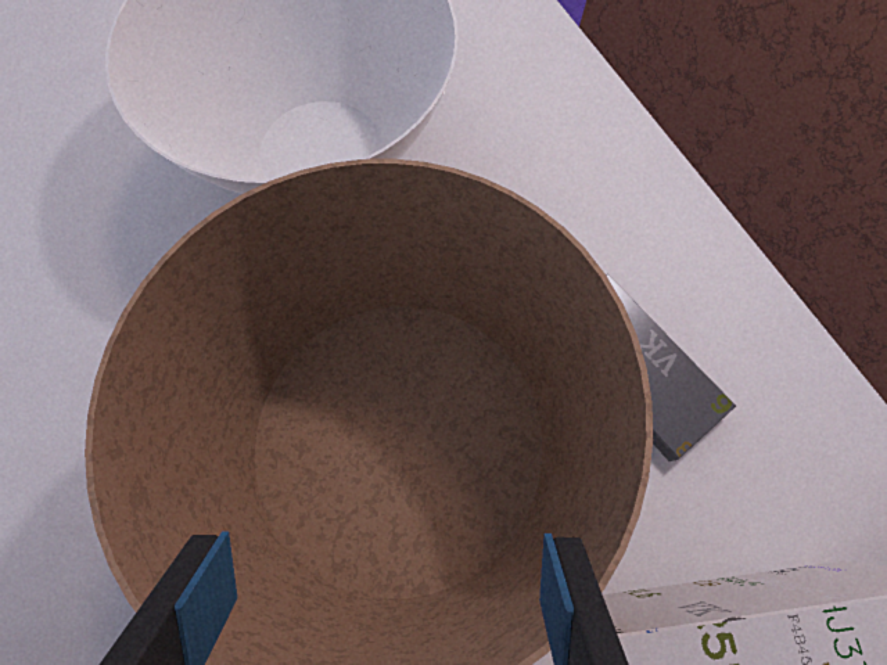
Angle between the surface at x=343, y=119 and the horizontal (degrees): 0
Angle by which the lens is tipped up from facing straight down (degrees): 19
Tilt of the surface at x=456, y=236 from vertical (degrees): 3
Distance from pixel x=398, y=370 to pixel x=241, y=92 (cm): 19.2
